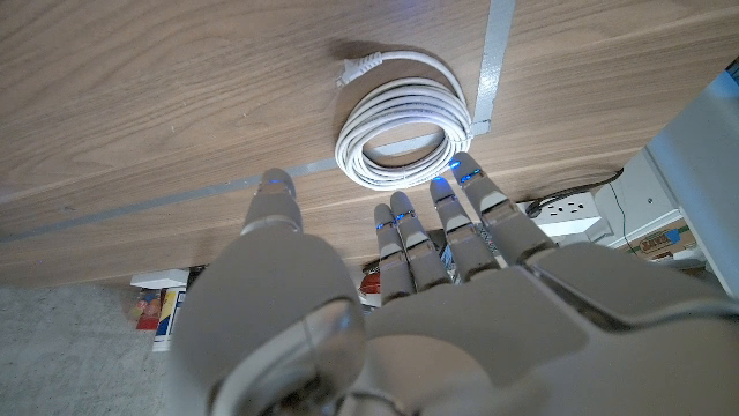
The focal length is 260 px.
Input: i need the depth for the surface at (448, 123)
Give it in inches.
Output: 9.5 in.
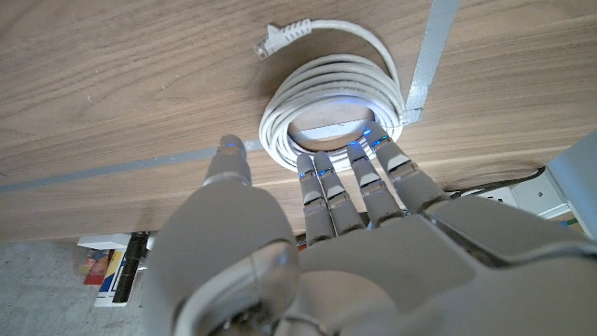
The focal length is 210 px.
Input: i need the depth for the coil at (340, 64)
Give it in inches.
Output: 6.5 in.
